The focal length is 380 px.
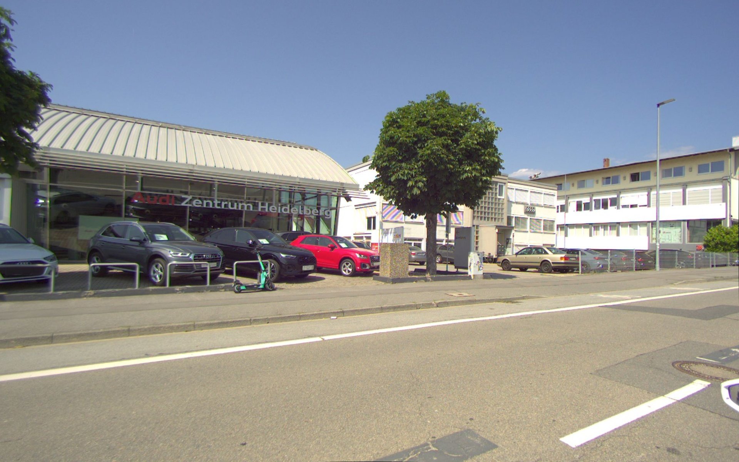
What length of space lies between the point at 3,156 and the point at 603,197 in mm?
60365

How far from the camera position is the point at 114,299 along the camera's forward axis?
833cm

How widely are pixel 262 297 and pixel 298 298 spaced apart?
0.87 m

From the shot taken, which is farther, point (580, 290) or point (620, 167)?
point (620, 167)

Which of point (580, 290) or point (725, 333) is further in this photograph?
point (580, 290)

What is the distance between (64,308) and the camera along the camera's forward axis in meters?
7.30

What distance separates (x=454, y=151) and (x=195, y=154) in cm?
1236

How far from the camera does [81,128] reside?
17.0 meters

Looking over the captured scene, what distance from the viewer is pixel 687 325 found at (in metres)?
6.74

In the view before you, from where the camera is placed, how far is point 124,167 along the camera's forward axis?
1490 cm

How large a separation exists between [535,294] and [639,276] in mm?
9059

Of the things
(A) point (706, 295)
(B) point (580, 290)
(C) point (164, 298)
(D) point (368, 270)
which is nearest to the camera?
(C) point (164, 298)

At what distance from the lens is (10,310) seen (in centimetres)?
706

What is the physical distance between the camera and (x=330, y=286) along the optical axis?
435 inches

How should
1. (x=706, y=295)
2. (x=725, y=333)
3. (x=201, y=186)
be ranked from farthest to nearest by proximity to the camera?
(x=201, y=186) > (x=706, y=295) > (x=725, y=333)

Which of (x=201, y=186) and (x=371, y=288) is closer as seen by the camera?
(x=371, y=288)

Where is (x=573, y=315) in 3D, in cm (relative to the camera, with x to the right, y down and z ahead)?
(410, 160, 772)

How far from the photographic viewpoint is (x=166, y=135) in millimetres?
19545

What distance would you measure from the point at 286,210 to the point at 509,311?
12821 mm

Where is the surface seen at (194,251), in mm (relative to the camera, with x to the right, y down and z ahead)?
(-4853, 466, 10348)

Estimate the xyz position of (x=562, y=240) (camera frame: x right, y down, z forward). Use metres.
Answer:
(27.28, 0.88, 54.41)

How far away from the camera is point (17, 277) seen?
8.77m

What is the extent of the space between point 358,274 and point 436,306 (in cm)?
553
